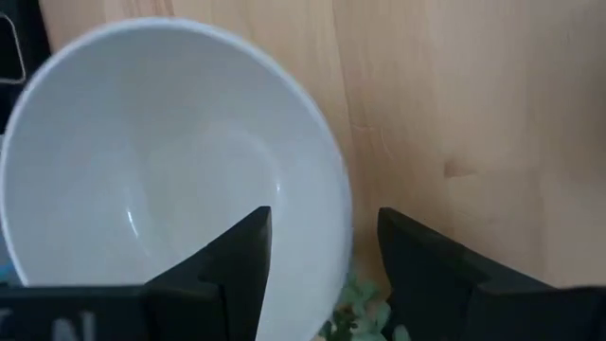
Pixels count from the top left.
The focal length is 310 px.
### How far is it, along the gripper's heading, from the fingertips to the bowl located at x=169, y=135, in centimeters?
7.7 centimeters.

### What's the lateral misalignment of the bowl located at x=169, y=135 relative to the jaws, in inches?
It comes to 3.5 inches to the left.

